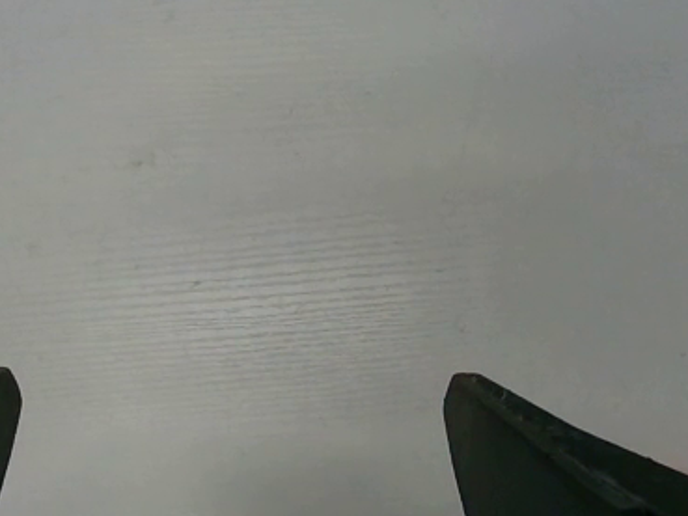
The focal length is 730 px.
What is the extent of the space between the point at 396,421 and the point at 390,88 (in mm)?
143

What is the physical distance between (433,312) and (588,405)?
2.84 inches

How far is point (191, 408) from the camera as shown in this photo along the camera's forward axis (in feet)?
0.977

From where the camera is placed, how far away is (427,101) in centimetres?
32.6

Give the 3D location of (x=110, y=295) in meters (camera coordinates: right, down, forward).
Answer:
(-0.100, 0.016, 0.306)

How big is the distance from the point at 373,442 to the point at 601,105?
0.567 feet

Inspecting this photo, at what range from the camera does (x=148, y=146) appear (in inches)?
12.54

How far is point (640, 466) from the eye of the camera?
0.097 meters

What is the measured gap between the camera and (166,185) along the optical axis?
31.6cm

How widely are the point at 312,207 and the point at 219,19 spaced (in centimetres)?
9.7

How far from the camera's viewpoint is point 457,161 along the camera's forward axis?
322 mm

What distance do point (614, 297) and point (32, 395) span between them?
24.7 cm

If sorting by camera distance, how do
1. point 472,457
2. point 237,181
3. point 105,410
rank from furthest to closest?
point 237,181, point 105,410, point 472,457

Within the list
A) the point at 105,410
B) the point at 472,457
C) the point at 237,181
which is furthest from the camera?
the point at 237,181

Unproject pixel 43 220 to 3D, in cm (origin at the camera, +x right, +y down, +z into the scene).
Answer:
(-13.2, -1.7, 31.1)

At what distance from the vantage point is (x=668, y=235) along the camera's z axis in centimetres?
31.8

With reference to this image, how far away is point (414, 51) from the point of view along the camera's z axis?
1.084ft

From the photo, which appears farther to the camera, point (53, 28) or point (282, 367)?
point (53, 28)

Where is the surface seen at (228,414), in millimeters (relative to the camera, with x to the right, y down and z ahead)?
(-48, 65, 298)

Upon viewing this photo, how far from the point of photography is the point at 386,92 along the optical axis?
327 mm

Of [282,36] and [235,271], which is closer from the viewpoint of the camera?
[235,271]

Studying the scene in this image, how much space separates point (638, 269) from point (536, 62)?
9.8 centimetres
